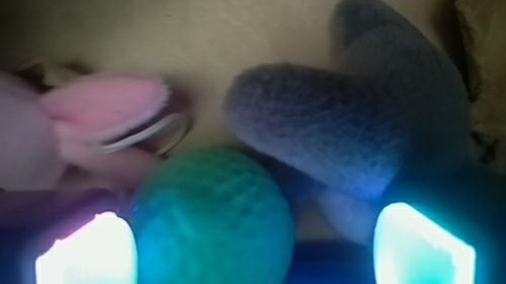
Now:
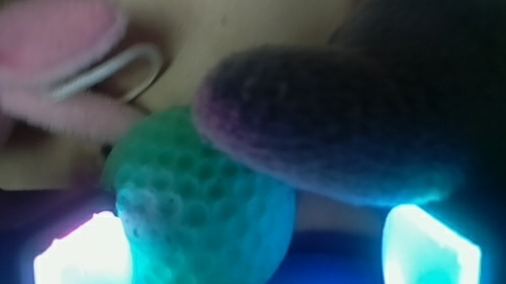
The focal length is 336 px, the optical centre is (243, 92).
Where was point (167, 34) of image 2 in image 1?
[196, 103]
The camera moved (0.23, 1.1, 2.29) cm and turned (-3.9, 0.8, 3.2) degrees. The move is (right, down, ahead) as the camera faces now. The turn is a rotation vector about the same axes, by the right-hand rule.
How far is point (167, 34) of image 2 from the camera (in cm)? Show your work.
In image 1: (196, 103)
Lens distortion: small
Corrected for the turn = (196, 103) rotated by (3.9, -0.8, -3.2) degrees = (191, 83)
Disparity in y = 83 - 34 = 49 px
Pixels from centre = 83 - 92 = -9 px
Depth = (focal length * move down - pixels from centre * move ahead) / disparity = (336 * 1.1 - (-9) * 2.29) / 49 = (369.6 - (-20.61)) / 49 = 390.21 / 49 = 8.0 cm
